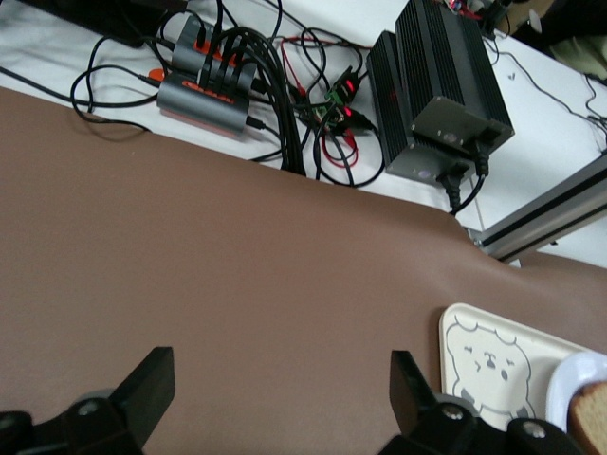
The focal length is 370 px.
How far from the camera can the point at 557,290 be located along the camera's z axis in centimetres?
49.4

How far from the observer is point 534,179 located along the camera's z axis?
0.64m

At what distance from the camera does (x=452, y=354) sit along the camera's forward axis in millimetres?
377

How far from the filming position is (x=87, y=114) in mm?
348

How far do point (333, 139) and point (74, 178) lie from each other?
0.975 ft

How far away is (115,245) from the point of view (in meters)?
0.30

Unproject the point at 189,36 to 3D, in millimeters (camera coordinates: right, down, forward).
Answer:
(-132, -221, 412)

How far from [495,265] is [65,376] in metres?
0.45

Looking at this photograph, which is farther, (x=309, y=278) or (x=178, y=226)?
(x=309, y=278)

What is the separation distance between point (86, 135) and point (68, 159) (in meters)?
0.03

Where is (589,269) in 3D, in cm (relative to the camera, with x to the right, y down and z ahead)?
(43.2, 5.8, 55.6)

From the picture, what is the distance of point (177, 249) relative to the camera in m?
0.32

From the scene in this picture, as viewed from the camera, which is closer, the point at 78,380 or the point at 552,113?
the point at 78,380

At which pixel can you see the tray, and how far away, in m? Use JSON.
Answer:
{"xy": [483, 364], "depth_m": 0.385}

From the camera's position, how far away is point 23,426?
0.316 ft

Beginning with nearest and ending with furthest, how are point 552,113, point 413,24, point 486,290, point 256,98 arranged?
point 486,290, point 256,98, point 413,24, point 552,113

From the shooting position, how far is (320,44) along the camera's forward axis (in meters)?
0.59

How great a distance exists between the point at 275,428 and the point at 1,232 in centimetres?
25.4
